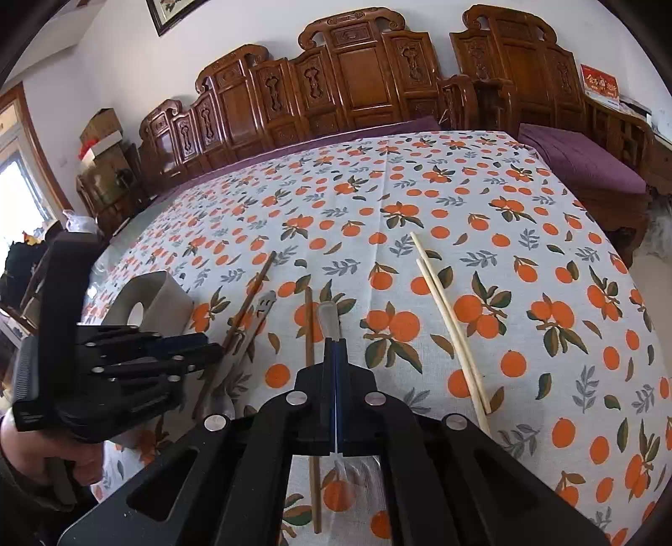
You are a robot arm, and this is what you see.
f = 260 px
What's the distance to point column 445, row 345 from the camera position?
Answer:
7 inches
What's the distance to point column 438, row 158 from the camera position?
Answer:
15 inches
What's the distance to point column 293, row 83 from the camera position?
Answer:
40 inches
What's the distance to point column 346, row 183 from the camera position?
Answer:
16 inches
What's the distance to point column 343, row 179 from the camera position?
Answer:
16 inches
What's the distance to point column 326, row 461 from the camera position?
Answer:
5 inches
